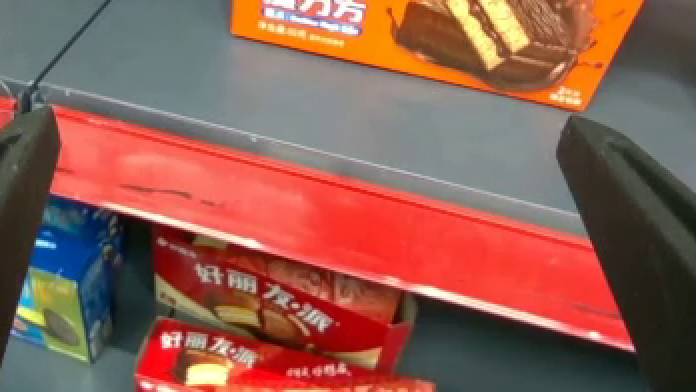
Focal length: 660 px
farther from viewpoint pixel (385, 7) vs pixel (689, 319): pixel (385, 7)
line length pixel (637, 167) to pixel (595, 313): 19 centimetres
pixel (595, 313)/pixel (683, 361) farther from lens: pixel (595, 313)
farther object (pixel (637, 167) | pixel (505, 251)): pixel (505, 251)
